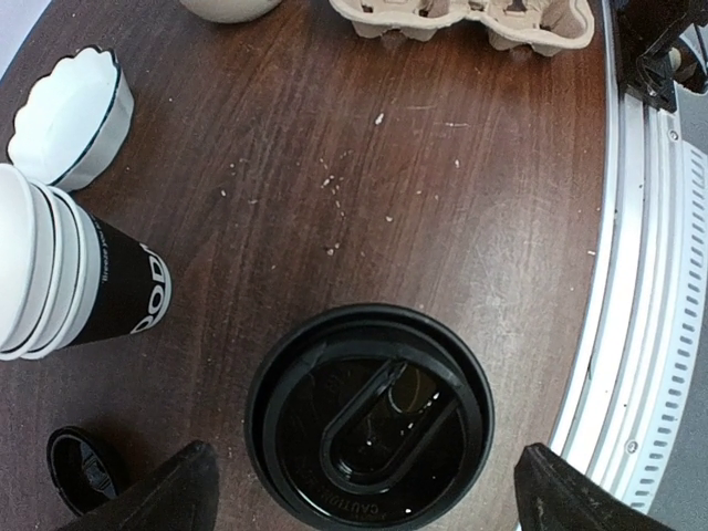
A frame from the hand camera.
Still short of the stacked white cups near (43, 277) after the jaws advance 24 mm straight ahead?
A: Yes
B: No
A: Yes
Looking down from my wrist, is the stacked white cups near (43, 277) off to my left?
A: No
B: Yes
B: Yes
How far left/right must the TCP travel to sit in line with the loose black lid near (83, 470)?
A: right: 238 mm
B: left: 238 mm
B: left: 238 mm
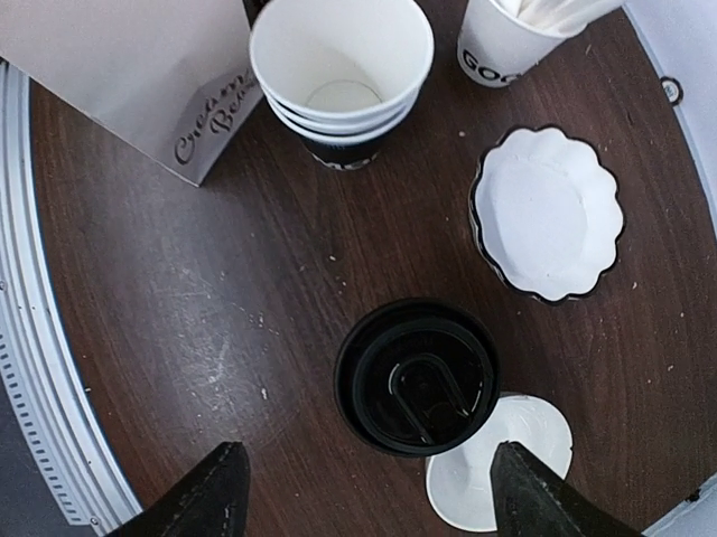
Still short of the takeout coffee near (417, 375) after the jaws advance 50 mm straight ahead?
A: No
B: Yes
B: Yes
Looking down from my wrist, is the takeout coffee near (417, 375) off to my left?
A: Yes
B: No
B: No
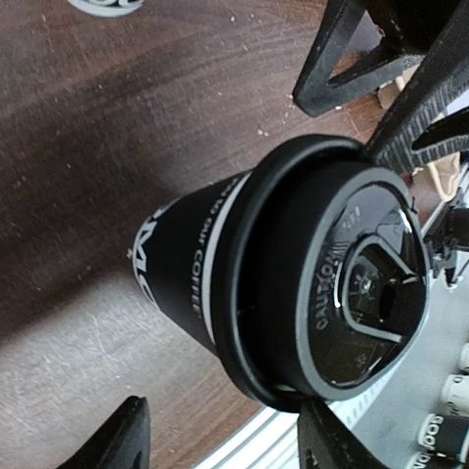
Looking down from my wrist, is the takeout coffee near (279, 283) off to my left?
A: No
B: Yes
A: No
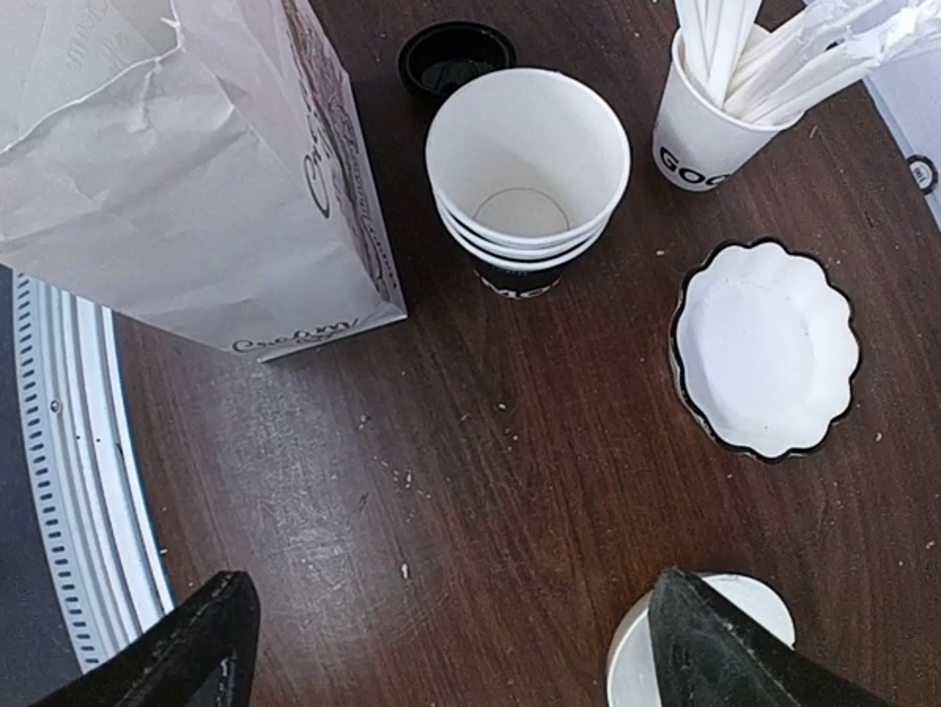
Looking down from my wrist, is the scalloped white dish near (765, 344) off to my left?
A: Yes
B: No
B: No
